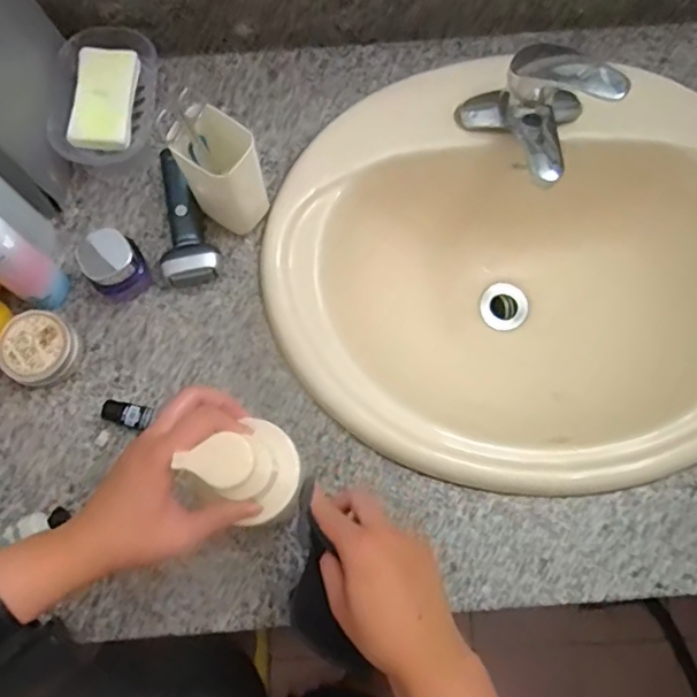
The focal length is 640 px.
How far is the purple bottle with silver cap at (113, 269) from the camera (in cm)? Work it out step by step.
Endpoints: (91, 231), (134, 297)
True size ≈ 7.5 cm
Apparent size = √((134 − 91)² + (297 − 231)²) = 79 px
Depth = focal length × true size ÷ apparent size = 640 × 7.5 ÷ 79 = 60.8 cm
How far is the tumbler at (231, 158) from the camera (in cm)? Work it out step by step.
Endpoints: (187, 109), (251, 231)
True size ≈ 13.0 cm
Apparent size = √((251 − 187)² + (231 − 109)²) = 138 px
Depth = focal length × true size ÷ apparent size = 640 × 13.0 ÷ 138 = 60.3 cm
